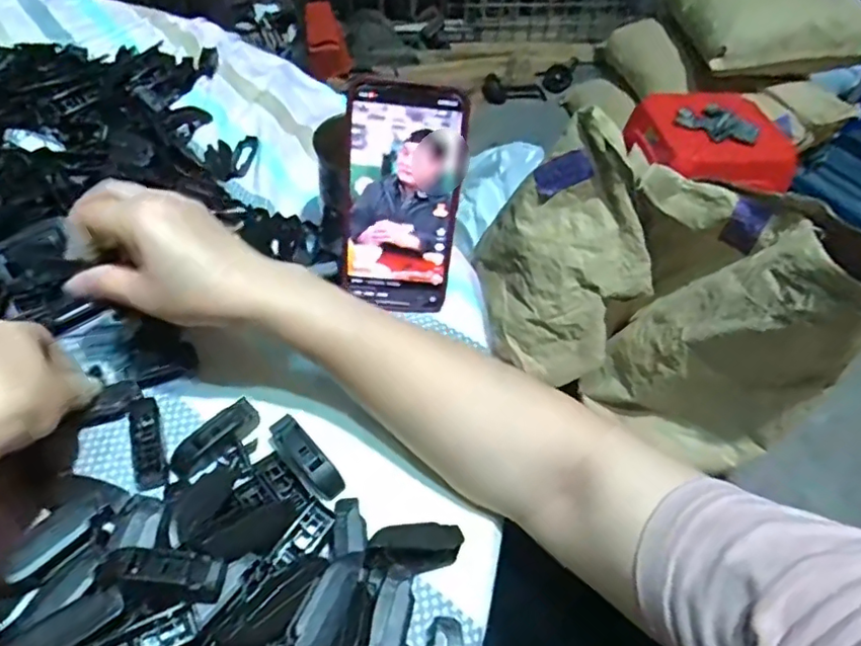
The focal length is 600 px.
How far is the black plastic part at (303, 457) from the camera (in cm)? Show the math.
Opposite edges: (273, 424), (336, 497)
Physical size across the line of sight ≈ 5.6 cm
Size in pixels = √((336 - 273)² + (497 - 424)²) = 96 px
Depth = focal length × physical size / size in pixels = 600 × 5.6 / 96 = 35.0 cm
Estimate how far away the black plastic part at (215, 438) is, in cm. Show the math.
Opposite edges: (171, 471), (254, 408)
Physical size across the line of sight ≈ 6.2 cm
Size in pixels = √((254 - 171)² + (471 - 408)²) = 104 px
Depth = focal length × physical size / size in pixels = 600 × 6.2 / 104 = 35.8 cm
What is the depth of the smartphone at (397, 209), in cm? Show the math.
Opposite edges: (408, 82), (401, 311)
Physical size across the line of sight ≈ 15.4 cm
Size in pixels = √((408 - 401)² + (311 - 82)²) = 229 px
Depth = focal length × physical size / size in pixels = 600 × 15.4 / 229 = 40.3 cm
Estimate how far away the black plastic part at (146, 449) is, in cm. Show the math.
Opposite edges: (140, 398), (154, 488)
Physical size across the line of sight ≈ 5.4 cm
Size in pixels = √((154 - 140)² + (488 - 398)²) = 91 px
Depth = focal length × physical size / size in pixels = 600 × 5.4 / 91 = 35.6 cm
